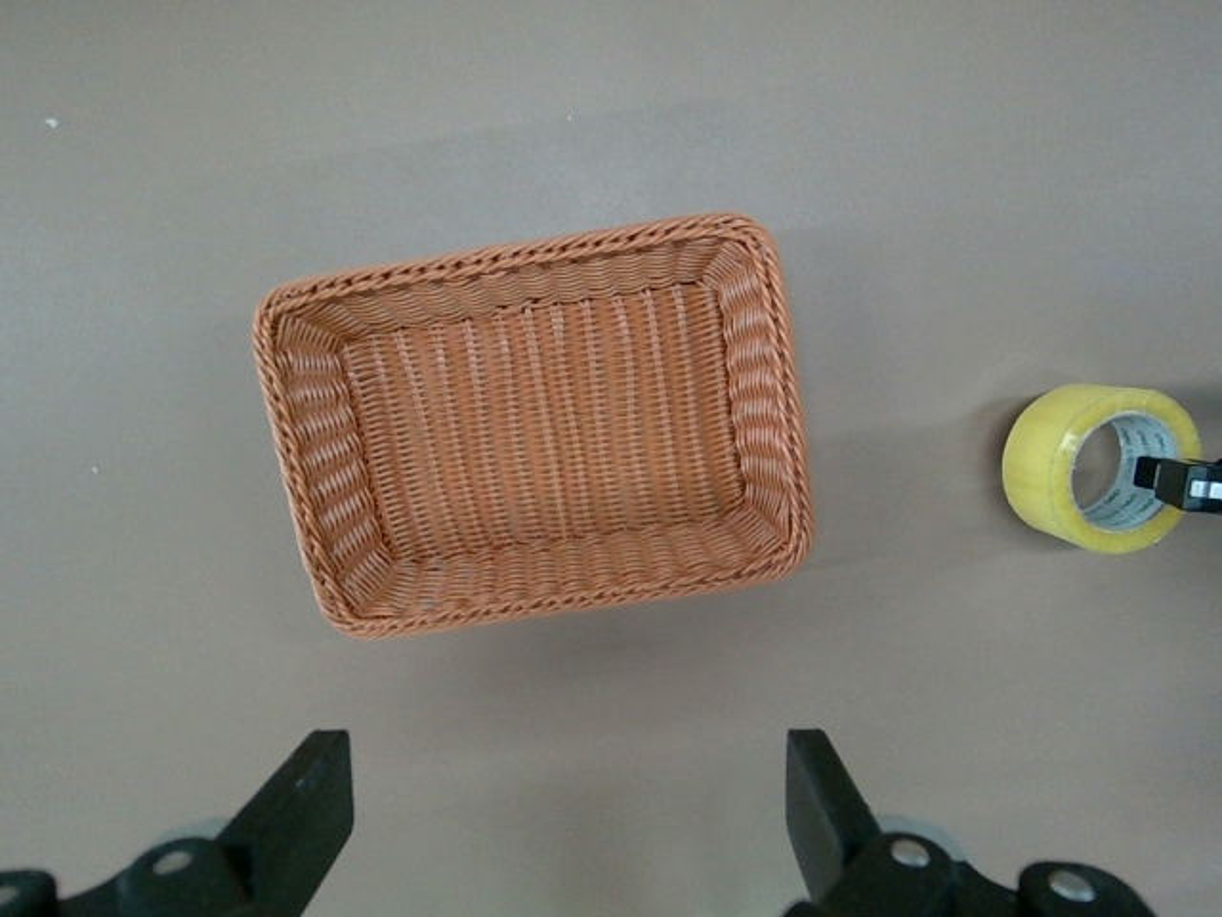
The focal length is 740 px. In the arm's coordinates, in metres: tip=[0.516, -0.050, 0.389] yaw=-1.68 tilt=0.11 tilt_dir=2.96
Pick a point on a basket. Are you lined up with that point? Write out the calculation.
Basket: at (327, 575)
Spot straight below the gripper: (606, 449)
Gap right in the picture ≈ -0.190 m
Gap up in the picture ≈ -0.072 m
Picture right, in the arm's axes = (cos(yaw), sin(yaw)) = (cos(-1.68), sin(-1.68)) = (-0.109, -0.994)
Picture up, in the arm's axes = (-sin(yaw), cos(yaw)) = (0.994, -0.109)
Move = gap right × picture right + gap up × picture up = -0.190 × (-0.109, -0.994) + (-0.072) × (0.994, -0.109) = (-0.051, 0.197) m
Goal = tip + move = (0.516, -0.050) + (-0.051, 0.197) = (0.465, 0.147) m
Distance to move = √((-0.051)² + 0.197²) = 0.203 m
Lined up (within 0.02 m)? 0.203 ≥ 0.02, so no
